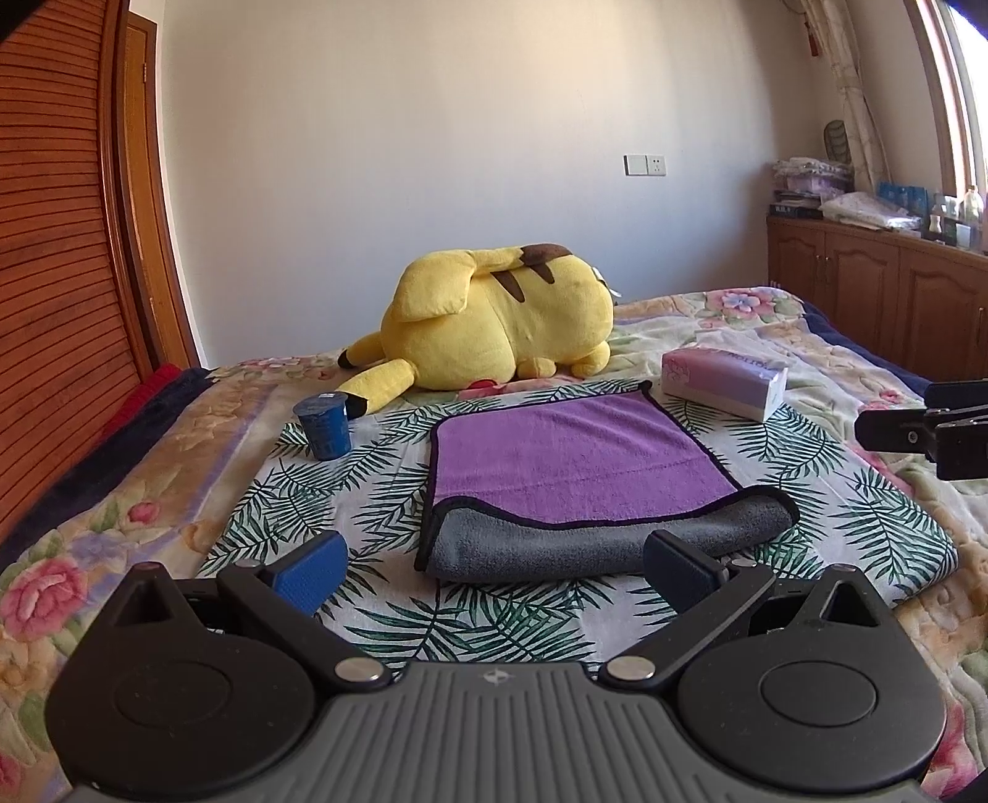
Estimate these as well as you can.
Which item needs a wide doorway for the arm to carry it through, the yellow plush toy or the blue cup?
the yellow plush toy
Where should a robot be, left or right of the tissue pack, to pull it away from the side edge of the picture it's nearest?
left
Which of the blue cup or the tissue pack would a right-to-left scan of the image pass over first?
the tissue pack
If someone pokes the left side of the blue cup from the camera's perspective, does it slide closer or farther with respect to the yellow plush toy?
closer
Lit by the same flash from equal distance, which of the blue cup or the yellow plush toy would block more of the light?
the yellow plush toy
